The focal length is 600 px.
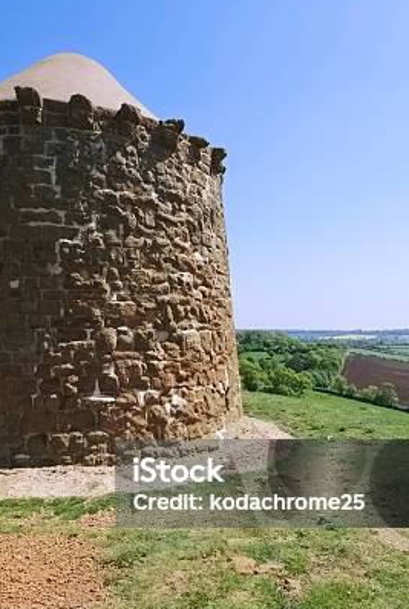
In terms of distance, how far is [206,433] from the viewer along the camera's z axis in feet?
38.1

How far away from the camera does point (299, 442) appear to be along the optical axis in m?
12.4

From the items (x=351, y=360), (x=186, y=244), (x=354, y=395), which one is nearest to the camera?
(x=186, y=244)

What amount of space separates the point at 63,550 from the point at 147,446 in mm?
3904

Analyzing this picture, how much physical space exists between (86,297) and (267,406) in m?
9.76

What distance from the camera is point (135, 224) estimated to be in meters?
10.8

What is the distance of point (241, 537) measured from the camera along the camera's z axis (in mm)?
7331

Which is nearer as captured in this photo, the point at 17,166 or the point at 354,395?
the point at 17,166

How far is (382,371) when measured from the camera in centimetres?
5476

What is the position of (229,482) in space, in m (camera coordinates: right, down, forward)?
(0.38, 2.81, 9.41)

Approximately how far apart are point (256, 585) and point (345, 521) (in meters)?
2.53

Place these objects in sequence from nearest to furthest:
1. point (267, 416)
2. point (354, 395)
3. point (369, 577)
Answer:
point (369, 577) → point (267, 416) → point (354, 395)

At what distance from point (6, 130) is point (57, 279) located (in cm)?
271

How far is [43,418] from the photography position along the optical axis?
32.4ft

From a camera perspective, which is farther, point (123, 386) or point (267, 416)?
point (267, 416)

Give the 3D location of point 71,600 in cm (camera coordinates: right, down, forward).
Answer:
(-126, 279, 555)

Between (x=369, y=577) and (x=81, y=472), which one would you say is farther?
(x=81, y=472)

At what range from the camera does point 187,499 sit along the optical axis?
8652 millimetres

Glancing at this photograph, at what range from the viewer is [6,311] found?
1000 centimetres

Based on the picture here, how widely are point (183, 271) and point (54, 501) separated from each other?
195 inches

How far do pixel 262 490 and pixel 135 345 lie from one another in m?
3.33

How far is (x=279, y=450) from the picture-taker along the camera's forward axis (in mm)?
11609

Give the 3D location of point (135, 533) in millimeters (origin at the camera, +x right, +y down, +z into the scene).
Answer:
(-848, 2811, 7288)
